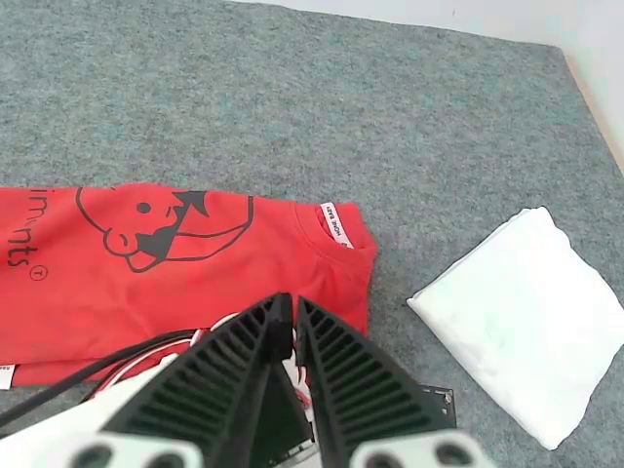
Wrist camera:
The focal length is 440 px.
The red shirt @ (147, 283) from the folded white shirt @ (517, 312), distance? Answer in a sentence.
The distance is about 28.7 cm.
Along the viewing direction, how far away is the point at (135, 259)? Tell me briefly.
Estimated at 33.4 cm.
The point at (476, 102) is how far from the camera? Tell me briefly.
Maybe 48.8 cm.
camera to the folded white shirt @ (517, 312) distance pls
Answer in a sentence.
The depth is 35.0 cm.
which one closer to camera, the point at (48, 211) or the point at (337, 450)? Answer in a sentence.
The point at (337, 450) is closer.
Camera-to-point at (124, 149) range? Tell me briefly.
37.6 cm.
